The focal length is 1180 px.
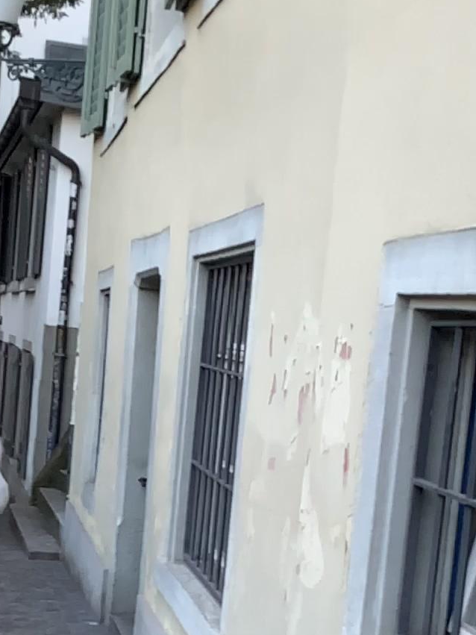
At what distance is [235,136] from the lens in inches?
179

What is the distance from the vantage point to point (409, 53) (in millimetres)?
2668

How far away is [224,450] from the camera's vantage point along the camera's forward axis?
451 cm

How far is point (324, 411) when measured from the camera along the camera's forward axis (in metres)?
3.13

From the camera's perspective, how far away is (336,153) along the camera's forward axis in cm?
315

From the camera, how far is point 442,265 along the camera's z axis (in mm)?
2378

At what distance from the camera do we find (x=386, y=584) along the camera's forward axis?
2542 mm

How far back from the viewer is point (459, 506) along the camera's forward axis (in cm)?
239
